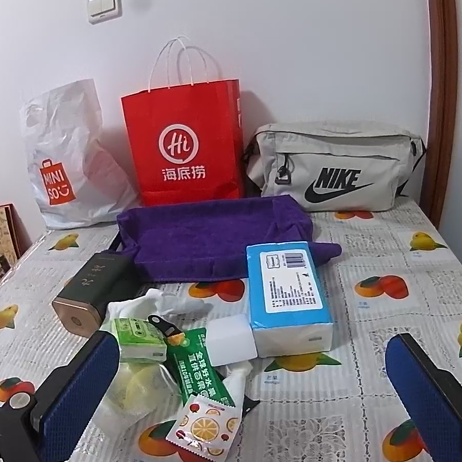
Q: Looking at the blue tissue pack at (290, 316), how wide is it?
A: ~88 mm.
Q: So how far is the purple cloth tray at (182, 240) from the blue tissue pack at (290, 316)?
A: ~311 mm.
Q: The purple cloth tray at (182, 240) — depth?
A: ~578 mm.
